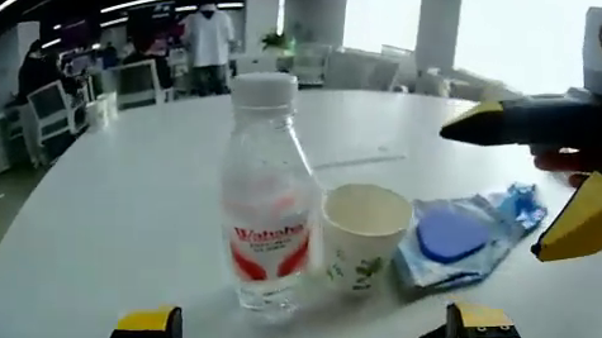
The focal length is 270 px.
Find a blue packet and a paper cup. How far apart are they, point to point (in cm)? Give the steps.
Blue packet: at (512, 213), depth ≈ 29.7 cm
Paper cup: at (365, 218), depth ≈ 22.8 cm
Offset across the image ≈ 23.9 cm
Depth offset = 29.7 - 22.8 = 6.9 cm
Straight-line distance = sqrt(offset across the image^2 + depth offset^2) = sqrt(23.9^2 + 6.9^2) = 24.9 cm
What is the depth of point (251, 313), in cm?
19.8
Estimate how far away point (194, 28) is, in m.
2.03
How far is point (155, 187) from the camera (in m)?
0.35
